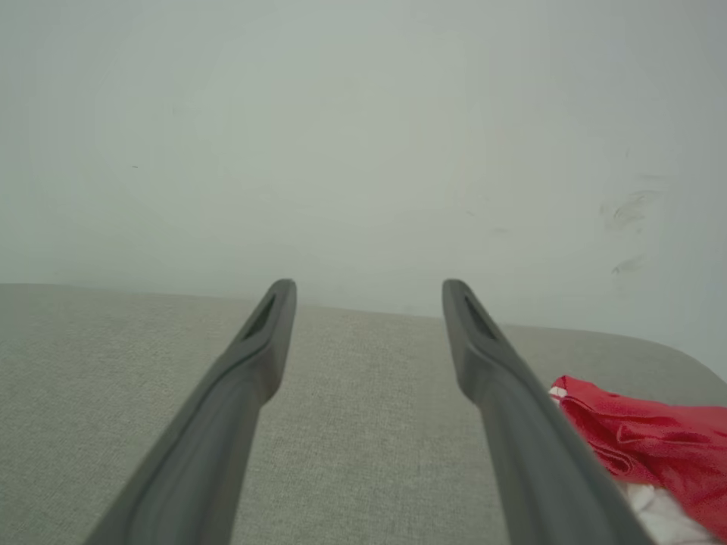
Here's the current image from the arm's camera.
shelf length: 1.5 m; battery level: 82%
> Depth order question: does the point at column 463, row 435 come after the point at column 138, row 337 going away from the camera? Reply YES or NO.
NO
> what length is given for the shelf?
the shelf's length is given as 1.5 m.
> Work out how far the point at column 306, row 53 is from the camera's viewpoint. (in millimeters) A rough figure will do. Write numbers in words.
five hundred fifty-eight millimetres
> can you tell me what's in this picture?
two grey gripper fingers reach over a plain grey fabric-like surface with a pale scuffed wall behind it, and some crumpled red and white cloth sits at the lower right.
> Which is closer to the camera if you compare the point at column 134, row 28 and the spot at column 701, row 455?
the spot at column 701, row 455
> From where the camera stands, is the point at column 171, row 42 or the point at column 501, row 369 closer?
the point at column 501, row 369
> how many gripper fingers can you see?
there are two gripper fingers in view.
